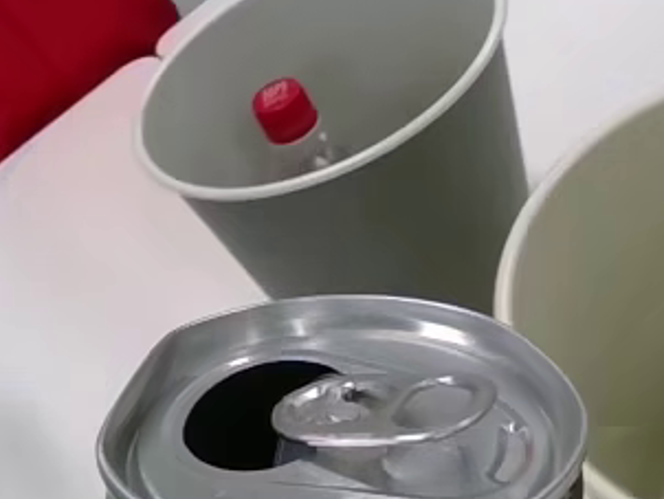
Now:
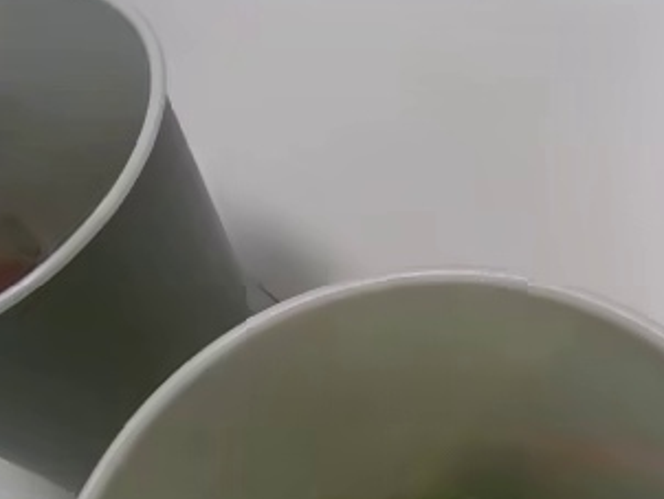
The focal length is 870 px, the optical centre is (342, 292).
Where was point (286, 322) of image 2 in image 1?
[658, 106]
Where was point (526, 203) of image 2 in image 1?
out of view
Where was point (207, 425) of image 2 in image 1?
[592, 200]
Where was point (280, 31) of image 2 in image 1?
[512, 40]
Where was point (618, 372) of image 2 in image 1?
out of view
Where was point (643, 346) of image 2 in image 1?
out of view
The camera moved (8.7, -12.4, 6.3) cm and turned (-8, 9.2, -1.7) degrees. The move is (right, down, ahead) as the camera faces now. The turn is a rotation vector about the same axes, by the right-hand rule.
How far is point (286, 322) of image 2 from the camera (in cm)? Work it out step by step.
Match in image 1: (658, 106)
Lens distortion: small
Corrected for the turn = (658, 106) rotated by (8, -9.2, 1.7) degrees = (523, -7)
Disparity in y = -7 − 322 = -329 px
Pixels from centre = -7 − 292 = -299 px
Depth = (focal length × move down − pixels from centre × move ahead) / disparity = (870 × (-12.4) − (-299) × 6.3) / (-329) = (-10788 − (-1883.7)) / (-329) = -8904.3 / (-329) = 27.1 cm
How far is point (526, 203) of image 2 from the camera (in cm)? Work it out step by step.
Match in image 1: out of view, so can't triangulate
Estimated depth ≈ 54.9 cm
